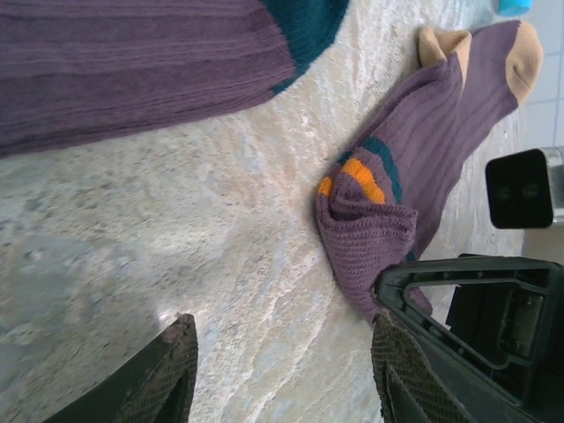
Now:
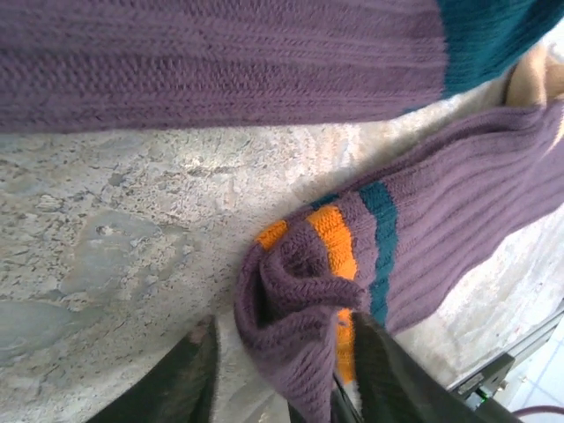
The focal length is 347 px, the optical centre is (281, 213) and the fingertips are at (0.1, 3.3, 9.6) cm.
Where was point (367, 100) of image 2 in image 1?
[233, 85]
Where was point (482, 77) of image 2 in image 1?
[321, 45]
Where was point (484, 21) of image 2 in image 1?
[299, 2]
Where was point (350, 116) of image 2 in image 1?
[227, 104]
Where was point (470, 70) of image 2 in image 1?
[307, 42]
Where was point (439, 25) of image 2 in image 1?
[269, 17]
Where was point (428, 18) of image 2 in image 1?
[259, 14]
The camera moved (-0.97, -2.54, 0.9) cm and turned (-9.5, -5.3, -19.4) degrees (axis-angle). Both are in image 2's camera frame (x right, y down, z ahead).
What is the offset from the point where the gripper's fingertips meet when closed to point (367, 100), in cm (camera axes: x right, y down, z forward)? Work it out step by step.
Match in image 1: (233, 85)
Lens distortion: small
With the camera's turn undone = (233, 85) rotated by (9.5, 5.3, 19.4) degrees = (321, 12)
Disparity in y = 12 - 100 = -88 px
Pixels from centre = 12 - 213 = -201 px
Depth = (focal length * move down - pixels from centre * move ahead) / disparity = (347 * (-2.54) - (-201) * 0.9) / (-88) = (-881.38 - (-180.9)) / (-88) = -700.48 / (-88) = 8.0 cm
Right of the camera = (x - centre x) * depth / focal length = (367 - 281) * 8.0 / 347 = 2.0 cm
Down from the camera = (y - centre y) * depth / focal length = (100 - 213) * 8.0 / 347 = -2.6 cm
Offset = (right, down, depth) - fingertips = (2.0, -2.6, 8.0) - (0.1, 3.3, 9.6) = (1.9, -5.9, -1.6) cm
Is that point where the fingertips would close? no
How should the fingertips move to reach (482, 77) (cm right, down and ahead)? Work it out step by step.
Match in image 1: (321, 45)
Lens distortion: small
With the camera's turn undone = (321, 45) rotated by (9.5, 5.3, 19.4) degrees = (430, -5)
Disparity in y = -5 - 77 = -82 px
Pixels from centre = -5 - 213 = -218 px
Depth = (focal length * move down - pixels from centre * move ahead) / disparity = (347 * (-2.54) - (-218) * 0.9) / (-82) = (-881.38 - (-196.2)) / (-82) = -685.18 / (-82) = 8.4 cm
Right of the camera = (x - centre x) * depth / focal length = (482 - 281) * 8.4 / 347 = 4.9 cm
Down from the camera = (y - centre y) * depth / focal length = (77 - 213) * 8.4 / 347 = -3.3 cm
Offset = (right, down, depth) - fingertips = (4.9, -3.3, 8.4) - (0.1, 3.3, 9.6) = (4.8, -6.6, -1.2) cm
Is that point where the fingertips would close? no
